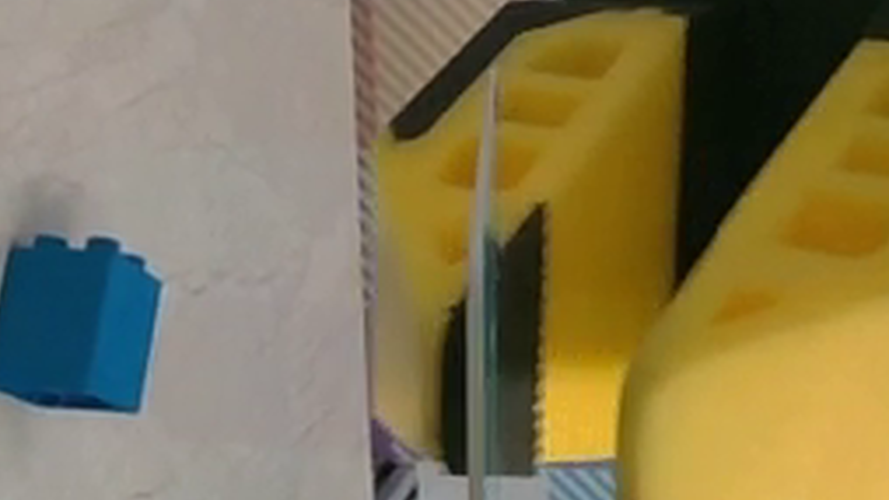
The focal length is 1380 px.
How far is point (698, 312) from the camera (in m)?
0.118
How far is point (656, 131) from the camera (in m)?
0.161
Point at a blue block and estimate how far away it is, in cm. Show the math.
Position in the image: (75, 316)
Edge pixels: (58, 405), (88, 240)
Apparent span = sqrt((88 - 58)^2 + (405 - 240)^2) = 168 px
True span: about 4.4 cm
Depth = focal length * true span / apparent span = 1380 * 4.4 / 168 = 36.1 cm
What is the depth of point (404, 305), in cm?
13.0
